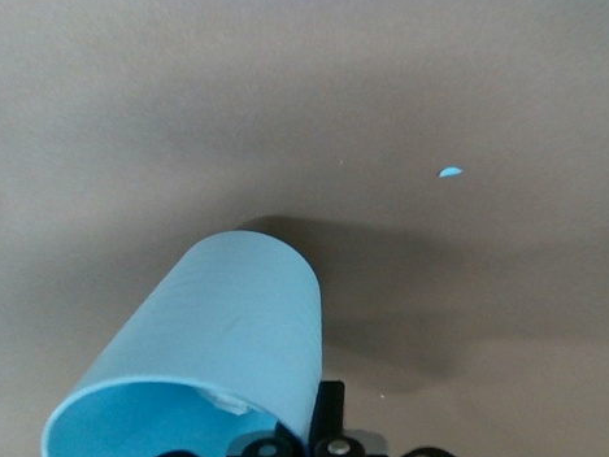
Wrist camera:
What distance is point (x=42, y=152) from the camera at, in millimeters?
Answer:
The depth is 207mm.
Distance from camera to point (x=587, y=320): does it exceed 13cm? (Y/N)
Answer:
Y
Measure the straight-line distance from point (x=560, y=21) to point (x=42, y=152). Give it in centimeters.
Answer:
Close to 19.4cm.
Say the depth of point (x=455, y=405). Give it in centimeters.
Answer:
Depth: 21.5cm.
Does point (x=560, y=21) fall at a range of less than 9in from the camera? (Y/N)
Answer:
Y
